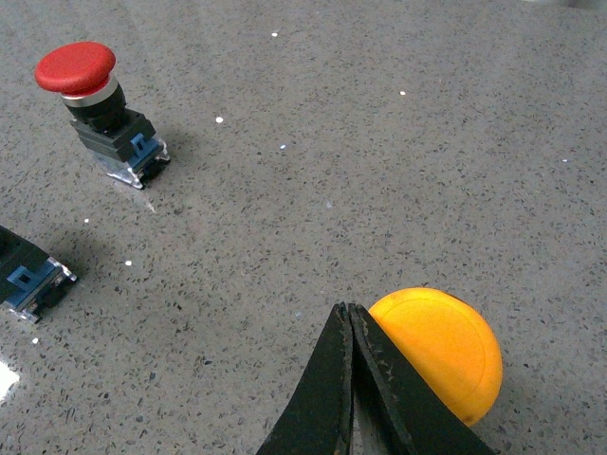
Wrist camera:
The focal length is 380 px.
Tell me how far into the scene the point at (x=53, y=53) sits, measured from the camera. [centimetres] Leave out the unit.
19.6
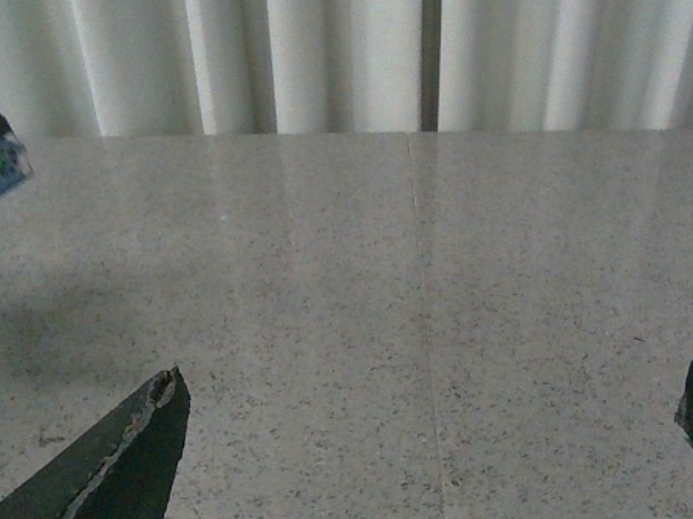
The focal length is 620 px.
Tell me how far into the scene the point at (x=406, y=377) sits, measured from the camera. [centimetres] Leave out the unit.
33.6
